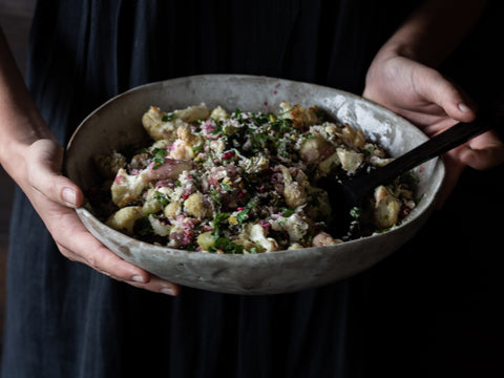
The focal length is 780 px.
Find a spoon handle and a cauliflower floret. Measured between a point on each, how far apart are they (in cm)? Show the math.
Spoon handle: pixel (428, 150), depth ≈ 63.3 cm
Cauliflower floret: pixel (141, 180), depth ≈ 63.5 cm
Offset across the image ≈ 23.6 cm
Depth offset = 63.5 - 63.3 = 0.2 cm
Straight-line distance = √(offset across the image² + depth offset²) = √(23.6² + 0.2²) = 23.6 cm
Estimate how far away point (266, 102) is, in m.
0.740
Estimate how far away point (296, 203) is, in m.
0.620
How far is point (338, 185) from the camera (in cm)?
66.2
